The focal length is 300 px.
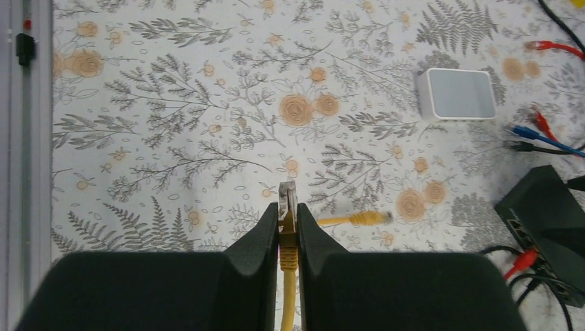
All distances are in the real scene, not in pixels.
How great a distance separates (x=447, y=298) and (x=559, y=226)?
49.1 cm

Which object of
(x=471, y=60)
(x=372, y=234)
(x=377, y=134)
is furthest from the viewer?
(x=471, y=60)

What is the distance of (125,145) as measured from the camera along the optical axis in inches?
11.62

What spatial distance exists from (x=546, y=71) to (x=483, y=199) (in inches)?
10.11

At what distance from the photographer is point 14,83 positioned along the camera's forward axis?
0.318 meters

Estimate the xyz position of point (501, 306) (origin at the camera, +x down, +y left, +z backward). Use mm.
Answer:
(14, -22, -30)

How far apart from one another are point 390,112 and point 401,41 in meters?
0.109

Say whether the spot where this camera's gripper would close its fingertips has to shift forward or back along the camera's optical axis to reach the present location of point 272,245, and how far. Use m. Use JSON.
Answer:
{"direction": "back", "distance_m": 0.053}

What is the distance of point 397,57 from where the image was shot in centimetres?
39.9

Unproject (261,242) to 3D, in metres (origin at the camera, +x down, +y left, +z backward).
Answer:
(0.023, 0.010, -0.093)

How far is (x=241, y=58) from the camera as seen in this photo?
34.2 cm

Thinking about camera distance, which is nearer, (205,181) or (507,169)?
(205,181)

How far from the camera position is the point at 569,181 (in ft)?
1.314

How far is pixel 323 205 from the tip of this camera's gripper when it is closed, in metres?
0.192

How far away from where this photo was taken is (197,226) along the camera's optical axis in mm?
299

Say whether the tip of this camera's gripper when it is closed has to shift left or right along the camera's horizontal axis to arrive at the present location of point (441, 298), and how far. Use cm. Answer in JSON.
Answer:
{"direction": "right", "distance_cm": 1.8}

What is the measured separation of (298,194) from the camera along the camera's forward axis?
0.331 metres

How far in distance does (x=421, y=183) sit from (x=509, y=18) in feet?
1.079

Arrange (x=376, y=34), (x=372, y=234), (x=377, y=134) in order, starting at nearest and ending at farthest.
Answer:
(x=372, y=234)
(x=377, y=134)
(x=376, y=34)

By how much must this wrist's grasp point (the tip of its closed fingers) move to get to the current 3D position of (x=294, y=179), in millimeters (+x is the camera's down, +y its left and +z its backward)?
(-6, -3, -184)

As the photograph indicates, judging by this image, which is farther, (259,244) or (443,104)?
(443,104)

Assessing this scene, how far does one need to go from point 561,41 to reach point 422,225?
0.423m

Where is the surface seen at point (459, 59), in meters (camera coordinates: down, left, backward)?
(-0.158, -0.241, -0.426)

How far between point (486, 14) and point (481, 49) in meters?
0.064

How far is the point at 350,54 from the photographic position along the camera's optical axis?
1.249 feet

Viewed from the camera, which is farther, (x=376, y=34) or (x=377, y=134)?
(x=376, y=34)

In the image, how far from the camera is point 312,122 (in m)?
0.351
